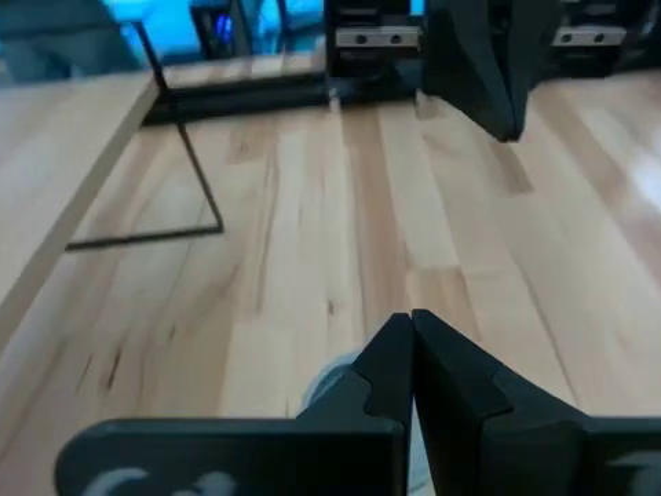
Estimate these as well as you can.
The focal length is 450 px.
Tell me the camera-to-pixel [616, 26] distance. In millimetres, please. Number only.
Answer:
254
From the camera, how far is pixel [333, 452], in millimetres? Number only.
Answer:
36
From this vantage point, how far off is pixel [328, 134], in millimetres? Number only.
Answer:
515
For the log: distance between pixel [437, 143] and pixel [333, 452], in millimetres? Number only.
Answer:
470
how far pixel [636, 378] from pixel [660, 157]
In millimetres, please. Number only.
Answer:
262
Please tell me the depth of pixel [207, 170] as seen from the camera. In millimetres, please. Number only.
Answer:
493
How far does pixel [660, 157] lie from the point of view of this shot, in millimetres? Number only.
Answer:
408
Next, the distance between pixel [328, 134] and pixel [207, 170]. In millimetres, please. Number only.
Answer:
140
